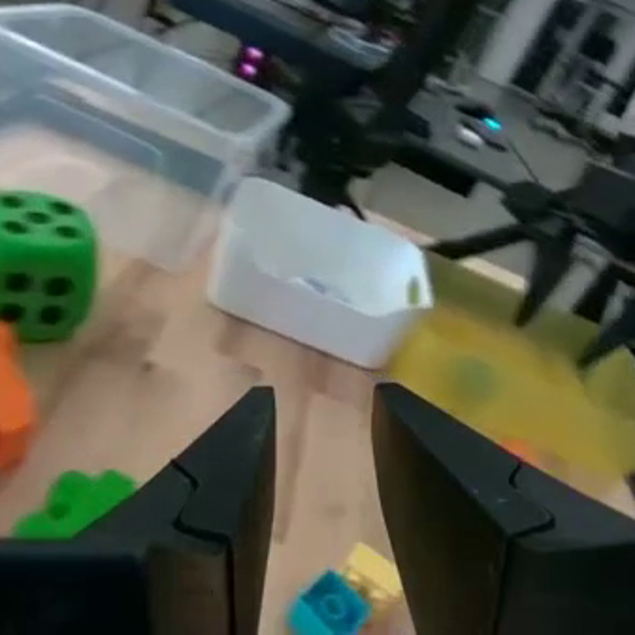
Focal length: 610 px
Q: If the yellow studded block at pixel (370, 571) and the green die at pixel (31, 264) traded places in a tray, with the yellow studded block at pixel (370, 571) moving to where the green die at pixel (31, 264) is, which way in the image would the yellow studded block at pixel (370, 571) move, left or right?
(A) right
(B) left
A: (B) left
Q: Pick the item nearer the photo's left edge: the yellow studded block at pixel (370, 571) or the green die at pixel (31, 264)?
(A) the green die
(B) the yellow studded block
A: (A) the green die
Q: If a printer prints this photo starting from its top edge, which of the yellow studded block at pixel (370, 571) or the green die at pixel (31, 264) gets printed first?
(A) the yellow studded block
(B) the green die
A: (B) the green die
